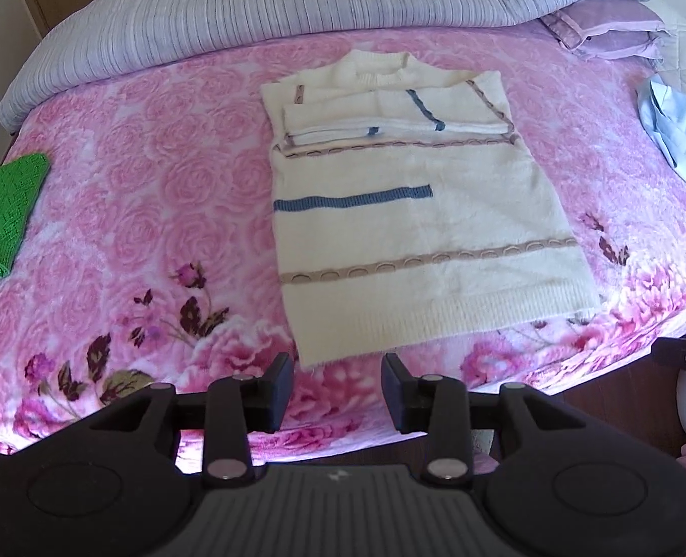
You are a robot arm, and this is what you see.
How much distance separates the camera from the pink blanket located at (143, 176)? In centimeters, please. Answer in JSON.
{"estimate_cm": 56.6}
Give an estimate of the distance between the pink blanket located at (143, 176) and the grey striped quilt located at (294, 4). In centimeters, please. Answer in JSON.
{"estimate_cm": 53.2}
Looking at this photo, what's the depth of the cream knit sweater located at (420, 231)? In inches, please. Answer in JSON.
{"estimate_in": 19.4}
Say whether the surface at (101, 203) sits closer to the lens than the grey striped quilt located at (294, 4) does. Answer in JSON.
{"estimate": true}
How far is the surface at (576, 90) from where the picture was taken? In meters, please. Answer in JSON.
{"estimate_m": 0.711}
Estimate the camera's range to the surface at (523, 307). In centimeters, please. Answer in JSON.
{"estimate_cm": 44.4}
